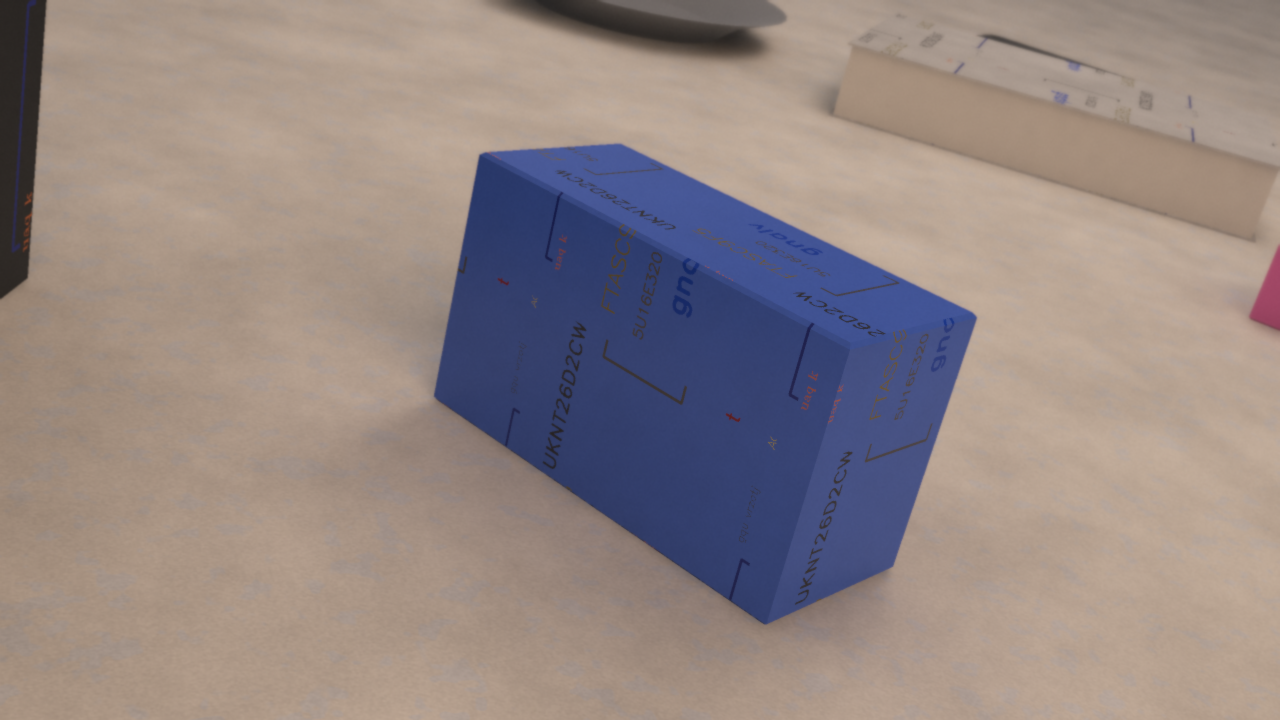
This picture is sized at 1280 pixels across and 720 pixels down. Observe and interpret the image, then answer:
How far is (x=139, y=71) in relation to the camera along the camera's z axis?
0.482 m

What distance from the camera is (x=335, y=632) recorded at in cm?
23.3

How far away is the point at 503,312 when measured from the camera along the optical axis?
0.295 m

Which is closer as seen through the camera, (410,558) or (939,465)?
(410,558)

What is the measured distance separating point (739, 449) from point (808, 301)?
2.8 cm

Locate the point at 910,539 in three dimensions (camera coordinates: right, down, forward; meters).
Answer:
(0.055, 0.037, 0.305)

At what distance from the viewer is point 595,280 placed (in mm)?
277

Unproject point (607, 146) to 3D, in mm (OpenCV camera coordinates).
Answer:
(-7, -45, 317)

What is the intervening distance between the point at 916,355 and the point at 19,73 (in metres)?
0.182

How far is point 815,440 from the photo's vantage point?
248 millimetres

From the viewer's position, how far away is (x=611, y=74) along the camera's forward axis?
0.631 m

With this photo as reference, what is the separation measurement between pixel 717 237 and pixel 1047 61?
19.36 inches

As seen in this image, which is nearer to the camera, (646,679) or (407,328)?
(646,679)

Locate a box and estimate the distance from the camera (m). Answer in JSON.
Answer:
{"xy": [698, 369], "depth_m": 0.263}

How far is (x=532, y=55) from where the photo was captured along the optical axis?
630 mm

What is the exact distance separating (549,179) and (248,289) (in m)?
0.095

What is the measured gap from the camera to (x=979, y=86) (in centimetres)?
63.0
